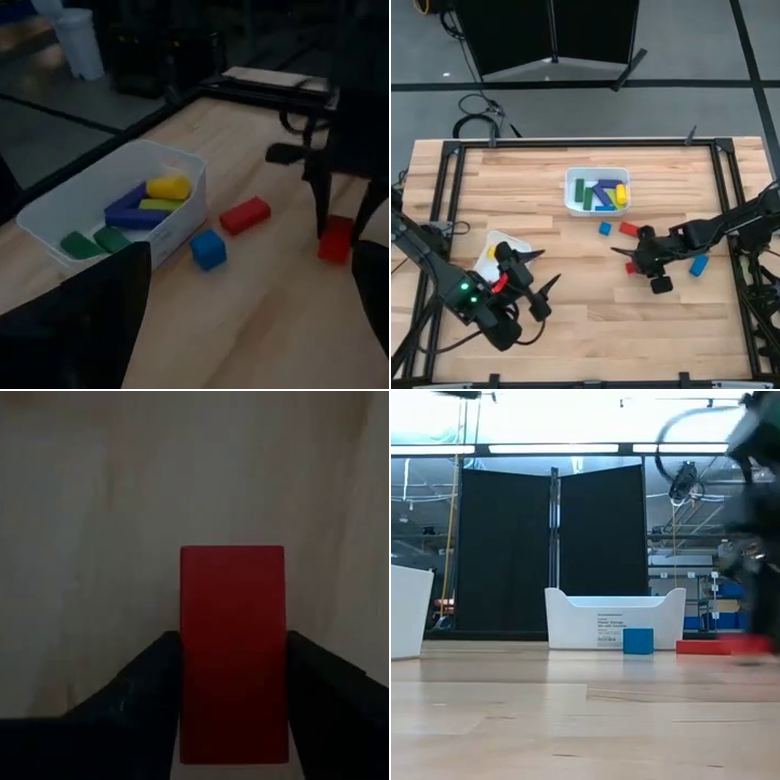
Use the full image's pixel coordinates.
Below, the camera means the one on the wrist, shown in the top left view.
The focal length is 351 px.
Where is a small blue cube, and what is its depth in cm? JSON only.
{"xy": [209, 249], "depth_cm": 38.6}
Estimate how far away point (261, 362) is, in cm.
31.0
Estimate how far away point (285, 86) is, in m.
0.750
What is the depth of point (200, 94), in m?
0.780
